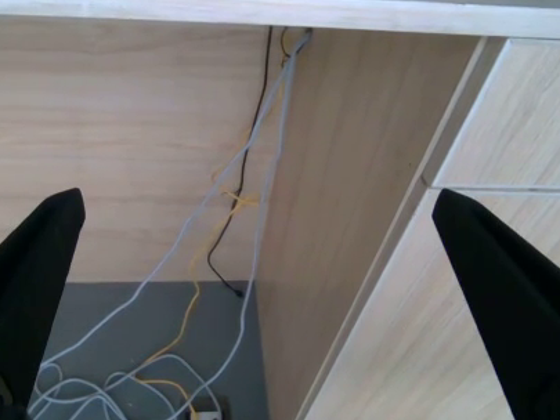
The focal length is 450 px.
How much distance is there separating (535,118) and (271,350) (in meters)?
0.779

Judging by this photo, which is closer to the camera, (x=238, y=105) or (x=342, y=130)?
(x=342, y=130)

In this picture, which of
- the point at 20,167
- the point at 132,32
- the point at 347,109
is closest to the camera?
the point at 347,109

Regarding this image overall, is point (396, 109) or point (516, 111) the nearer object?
point (516, 111)

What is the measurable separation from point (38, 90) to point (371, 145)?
60.5 centimetres

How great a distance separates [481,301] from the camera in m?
0.111

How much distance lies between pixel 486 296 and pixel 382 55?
1.347ft

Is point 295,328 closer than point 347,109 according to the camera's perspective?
No

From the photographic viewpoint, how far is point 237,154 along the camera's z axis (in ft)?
3.003

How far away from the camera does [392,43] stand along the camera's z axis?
1.500 ft

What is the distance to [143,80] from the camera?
0.788 meters

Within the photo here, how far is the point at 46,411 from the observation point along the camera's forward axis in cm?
94.9

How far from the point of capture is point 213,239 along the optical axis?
1.084 m

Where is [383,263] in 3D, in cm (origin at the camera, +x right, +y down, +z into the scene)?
(10.2, 5.4, 46.7)

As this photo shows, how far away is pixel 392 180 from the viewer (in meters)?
0.452

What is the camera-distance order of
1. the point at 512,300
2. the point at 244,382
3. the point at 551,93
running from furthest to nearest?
1. the point at 244,382
2. the point at 551,93
3. the point at 512,300

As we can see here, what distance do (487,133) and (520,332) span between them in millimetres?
281

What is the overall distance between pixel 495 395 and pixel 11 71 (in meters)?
0.909

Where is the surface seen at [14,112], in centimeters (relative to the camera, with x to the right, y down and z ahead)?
(-48.4, -17.8, 79.1)

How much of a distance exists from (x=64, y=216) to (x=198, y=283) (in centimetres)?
111.1

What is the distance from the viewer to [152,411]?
97.5cm

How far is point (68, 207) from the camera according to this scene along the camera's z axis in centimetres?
10.9

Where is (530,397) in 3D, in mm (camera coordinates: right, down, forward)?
(49, 37, 94)
